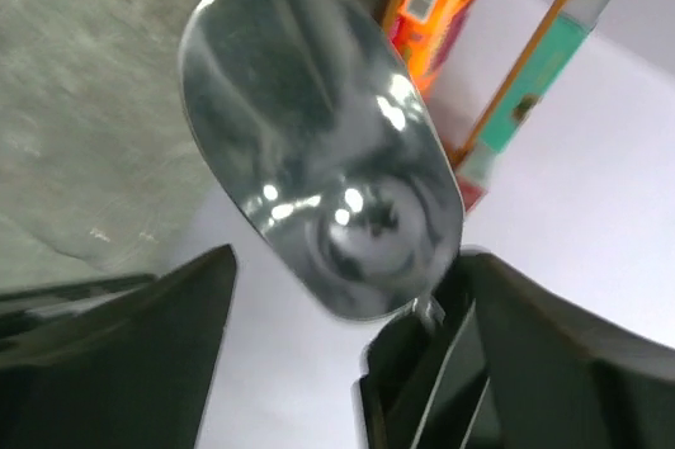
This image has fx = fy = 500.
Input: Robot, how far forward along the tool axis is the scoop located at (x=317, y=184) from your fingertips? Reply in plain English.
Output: 2.2 centimetres along the approach axis.
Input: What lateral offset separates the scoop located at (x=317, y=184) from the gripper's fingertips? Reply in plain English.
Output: Approximately 1.2 centimetres to the left.
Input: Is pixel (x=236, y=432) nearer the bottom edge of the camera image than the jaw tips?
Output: Yes.
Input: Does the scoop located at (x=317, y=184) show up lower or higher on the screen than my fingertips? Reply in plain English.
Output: The scoop located at (x=317, y=184) is higher in the frame.
